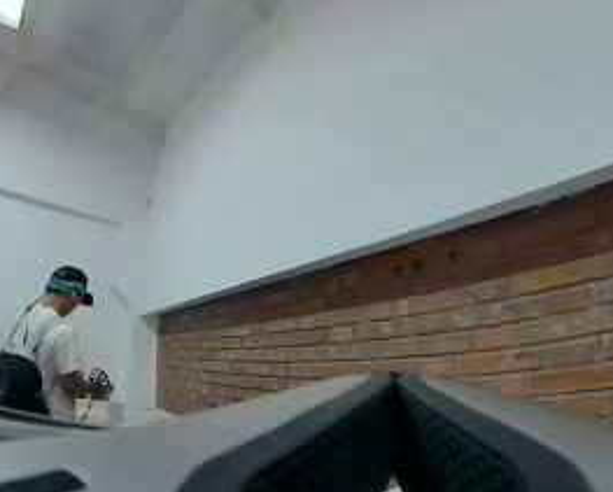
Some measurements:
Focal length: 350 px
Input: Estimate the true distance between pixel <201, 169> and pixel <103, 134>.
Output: 1.66 meters.
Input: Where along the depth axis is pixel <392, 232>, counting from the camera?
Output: 0.93 meters.
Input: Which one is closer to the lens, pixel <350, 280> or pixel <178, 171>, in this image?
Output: Pixel <350, 280>.
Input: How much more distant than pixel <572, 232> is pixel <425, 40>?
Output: 0.29 meters.
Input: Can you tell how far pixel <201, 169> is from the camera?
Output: 2.30 meters.
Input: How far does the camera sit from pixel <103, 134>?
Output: 3.21 meters.
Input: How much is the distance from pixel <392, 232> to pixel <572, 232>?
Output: 0.46 meters.
